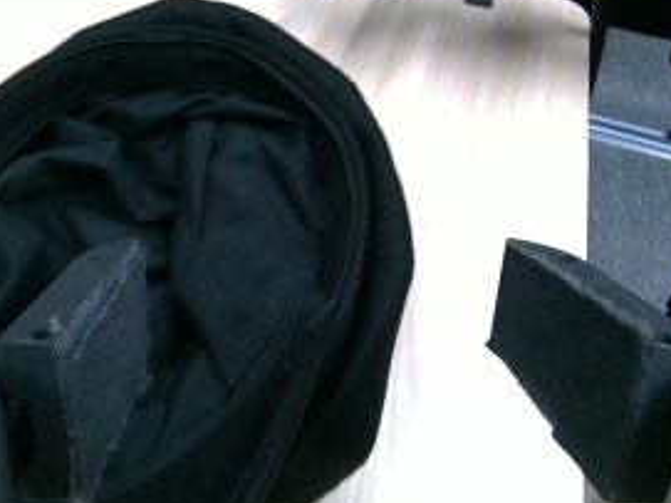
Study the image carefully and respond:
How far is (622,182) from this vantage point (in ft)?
4.296

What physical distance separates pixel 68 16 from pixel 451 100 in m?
0.275

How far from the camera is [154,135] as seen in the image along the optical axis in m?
0.243

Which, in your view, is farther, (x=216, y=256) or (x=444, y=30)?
(x=444, y=30)

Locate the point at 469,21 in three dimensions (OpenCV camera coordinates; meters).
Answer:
(0.099, -0.172, 0.410)

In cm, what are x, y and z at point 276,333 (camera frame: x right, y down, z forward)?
(-2.2, 2.9, 19.3)

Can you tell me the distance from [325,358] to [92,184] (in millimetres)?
127

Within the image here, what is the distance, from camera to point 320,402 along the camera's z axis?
18.7 cm

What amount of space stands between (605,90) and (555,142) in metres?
1.350

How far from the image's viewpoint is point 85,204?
0.737 ft

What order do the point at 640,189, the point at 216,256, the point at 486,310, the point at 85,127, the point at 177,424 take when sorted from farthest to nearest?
the point at 640,189 → the point at 486,310 → the point at 85,127 → the point at 216,256 → the point at 177,424

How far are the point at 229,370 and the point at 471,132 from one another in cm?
22.3

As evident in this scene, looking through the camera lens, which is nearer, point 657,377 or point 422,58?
point 657,377

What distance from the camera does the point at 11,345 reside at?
0.062m

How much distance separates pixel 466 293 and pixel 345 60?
18.6cm

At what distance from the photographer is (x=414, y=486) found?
0.217m

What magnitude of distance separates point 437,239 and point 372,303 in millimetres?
102

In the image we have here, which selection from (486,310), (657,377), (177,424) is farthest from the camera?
(486,310)

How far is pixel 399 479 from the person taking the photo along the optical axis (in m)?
0.218

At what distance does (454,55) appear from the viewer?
38.2 centimetres

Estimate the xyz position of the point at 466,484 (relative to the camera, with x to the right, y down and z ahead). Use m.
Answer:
(0.051, 0.092, 0.221)

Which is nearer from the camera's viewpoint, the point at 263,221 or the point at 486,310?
the point at 263,221

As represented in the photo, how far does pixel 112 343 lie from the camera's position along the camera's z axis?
8.1 cm
